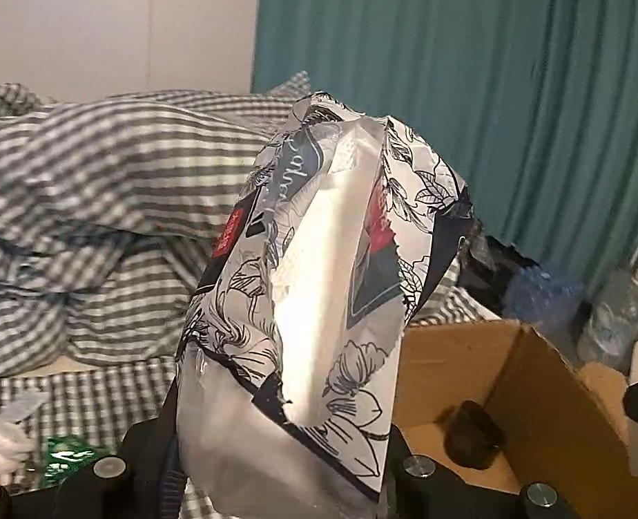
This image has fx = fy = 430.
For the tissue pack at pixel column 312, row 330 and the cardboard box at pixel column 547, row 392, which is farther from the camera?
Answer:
The cardboard box
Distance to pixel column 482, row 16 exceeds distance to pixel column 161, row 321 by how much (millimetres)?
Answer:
1157 millimeters
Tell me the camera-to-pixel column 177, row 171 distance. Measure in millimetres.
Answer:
375 millimeters
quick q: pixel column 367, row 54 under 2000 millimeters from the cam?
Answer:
Yes
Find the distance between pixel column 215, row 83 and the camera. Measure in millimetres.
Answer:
1248 millimeters
